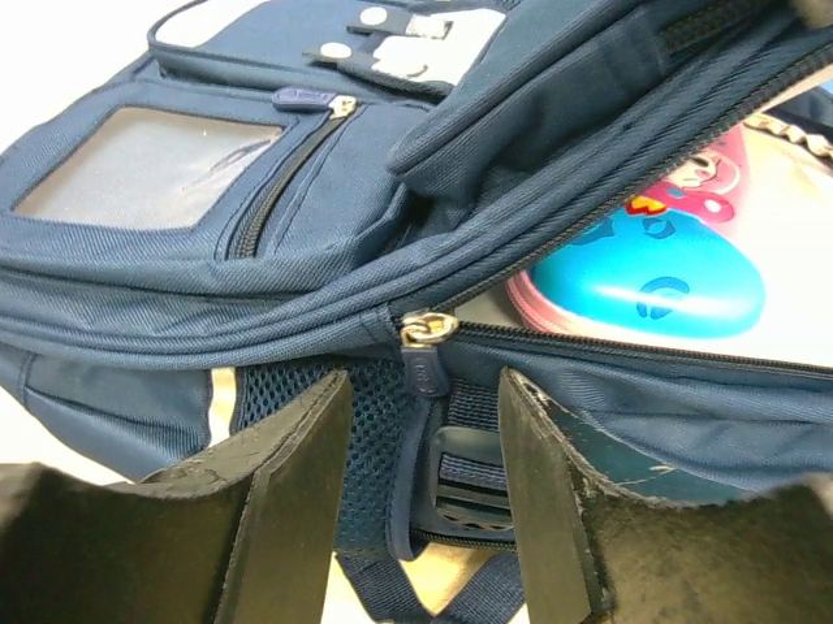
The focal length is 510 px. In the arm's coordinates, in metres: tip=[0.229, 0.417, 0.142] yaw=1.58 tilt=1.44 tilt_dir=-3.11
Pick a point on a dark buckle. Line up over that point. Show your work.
Dark buckle: at (470, 506)
Going straight down, the gripper lands at: (422, 381)
Error right in the image ≈ 0.012 m
Error up in the image ≈ -0.029 m
Image right, in the arm's axes = (cos(yaw), sin(yaw)) = (cos(1.58), sin(1.58)) = (-0.009, 1.000)
Image up, in the arm's axes = (-sin(yaw), cos(yaw)) = (-1.000, -0.009)
Move = error right × image right + error up × image up = 0.012 × (-0.009, 1.000) + (-0.029) × (-1.000, -0.009) = (0.029, 0.012) m
New position = tip + move = (0.229, 0.417) + (0.029, 0.012) = (0.258, 0.429) m
Distance to move = √(0.029² + 0.012²) = 0.031 m
Already lined up (within 0.02 m)? 0.031 ≥ 0.02, so no
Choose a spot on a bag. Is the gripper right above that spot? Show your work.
Bag: at (284, 202)
Going straight down, the gripper lands at: (422, 381)
Error right in the image ≈ -0.040 m
Error up in the image ≈ 0.050 m
Image right, in the arm's axes = (cos(yaw), sin(yaw)) = (cos(1.58), sin(1.58)) = (-0.009, 1.000)
Image up, in the arm's axes = (-sin(yaw), cos(yaw)) = (-1.000, -0.009)
Move = error right × image right + error up × image up = -0.040 × (-0.009, 1.000) + 0.050 × (-1.000, -0.009) = (-0.050, -0.040) m
New position = tip + move = (0.229, 0.417) + (-0.050, -0.040) = (0.179, 0.377) m
Distance to move = √((-0.050)² + (-0.040)²) = 0.064 m
Lined up (within 0.02 m)? 0.064 ≥ 0.02, so no
